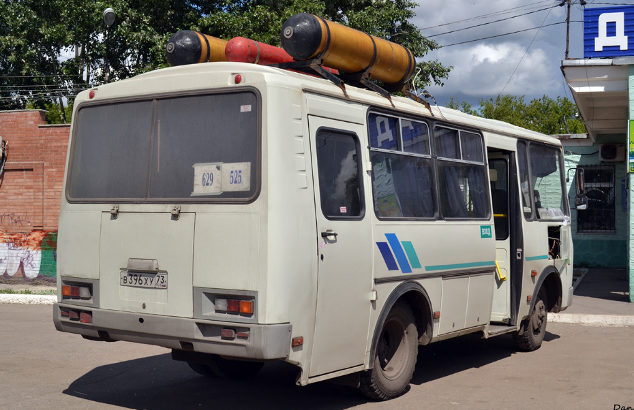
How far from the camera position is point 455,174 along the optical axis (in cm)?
771

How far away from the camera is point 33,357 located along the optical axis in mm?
8586

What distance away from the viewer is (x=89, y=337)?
240 inches

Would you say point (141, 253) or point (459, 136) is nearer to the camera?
point (141, 253)

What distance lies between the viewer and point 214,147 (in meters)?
5.63

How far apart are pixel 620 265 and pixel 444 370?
14.9 m

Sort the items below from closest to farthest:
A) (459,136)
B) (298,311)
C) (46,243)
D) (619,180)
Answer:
(298,311) → (459,136) → (46,243) → (619,180)

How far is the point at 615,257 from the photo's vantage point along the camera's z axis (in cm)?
2132

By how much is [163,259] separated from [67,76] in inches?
1068

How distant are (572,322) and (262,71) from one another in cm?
856

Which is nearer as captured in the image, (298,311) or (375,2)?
(298,311)

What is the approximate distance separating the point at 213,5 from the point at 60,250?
20.3 metres

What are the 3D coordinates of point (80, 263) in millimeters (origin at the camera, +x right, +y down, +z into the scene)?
(-1992, 492, 6109)

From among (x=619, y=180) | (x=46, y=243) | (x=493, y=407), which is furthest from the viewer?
(x=619, y=180)

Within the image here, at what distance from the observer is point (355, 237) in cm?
594

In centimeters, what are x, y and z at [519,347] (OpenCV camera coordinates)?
(266, 186, 955)

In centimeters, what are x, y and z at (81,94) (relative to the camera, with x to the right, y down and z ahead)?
(-214, -101, 656)

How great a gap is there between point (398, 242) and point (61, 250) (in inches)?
116

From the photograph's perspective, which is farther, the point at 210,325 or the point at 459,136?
the point at 459,136

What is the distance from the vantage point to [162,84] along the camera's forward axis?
597 centimetres

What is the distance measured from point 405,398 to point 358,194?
81.5 inches

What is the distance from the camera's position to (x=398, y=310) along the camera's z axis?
6.67m

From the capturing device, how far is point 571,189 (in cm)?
2199
